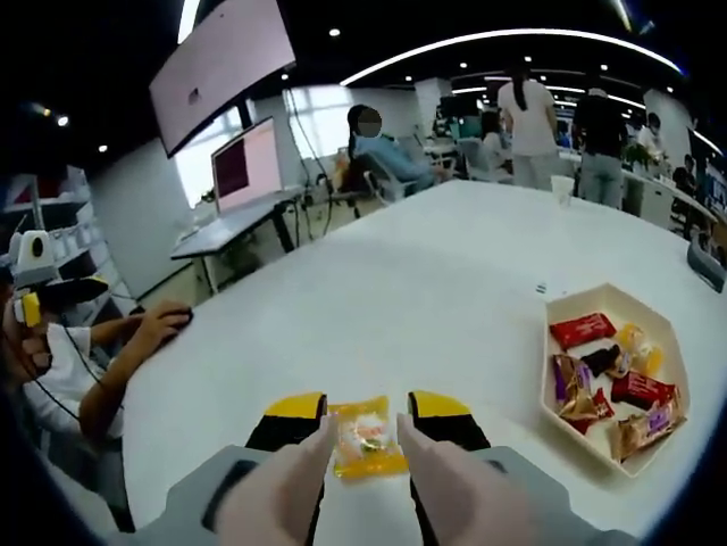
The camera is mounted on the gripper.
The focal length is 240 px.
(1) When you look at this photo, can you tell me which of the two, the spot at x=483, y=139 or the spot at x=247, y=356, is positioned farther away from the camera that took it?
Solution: the spot at x=483, y=139
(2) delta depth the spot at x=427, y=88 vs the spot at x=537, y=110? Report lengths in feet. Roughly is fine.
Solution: 11 ft
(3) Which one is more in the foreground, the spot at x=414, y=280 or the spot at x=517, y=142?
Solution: the spot at x=414, y=280
